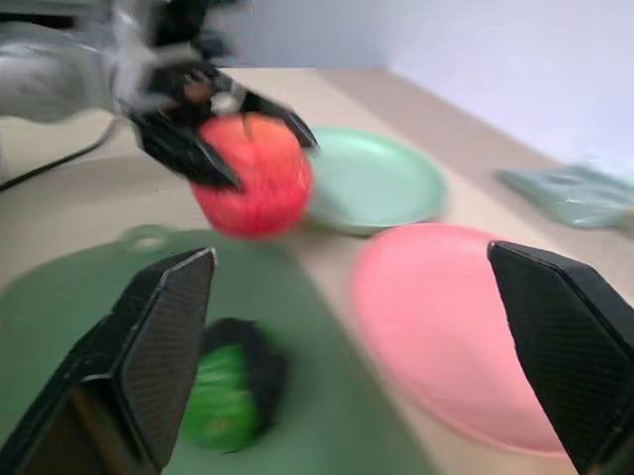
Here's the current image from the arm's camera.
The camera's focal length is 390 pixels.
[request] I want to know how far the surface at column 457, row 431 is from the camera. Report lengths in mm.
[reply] Roughly 221 mm
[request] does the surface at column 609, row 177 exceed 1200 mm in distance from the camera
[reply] No
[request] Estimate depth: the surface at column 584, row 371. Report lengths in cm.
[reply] Roughly 6.6 cm
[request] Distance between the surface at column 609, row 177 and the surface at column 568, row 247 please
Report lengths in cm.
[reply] Roughly 15.3 cm
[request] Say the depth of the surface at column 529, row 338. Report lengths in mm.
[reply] Roughly 82 mm
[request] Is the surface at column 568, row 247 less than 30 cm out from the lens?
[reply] No
